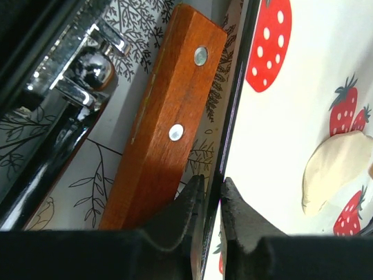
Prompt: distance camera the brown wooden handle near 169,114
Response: That's 11.1 cm.

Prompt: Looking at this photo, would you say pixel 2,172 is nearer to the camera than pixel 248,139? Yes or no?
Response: yes

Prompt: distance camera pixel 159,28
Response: Looks like 11.4 cm.

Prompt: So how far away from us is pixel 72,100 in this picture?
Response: About 6.9 cm from the camera.

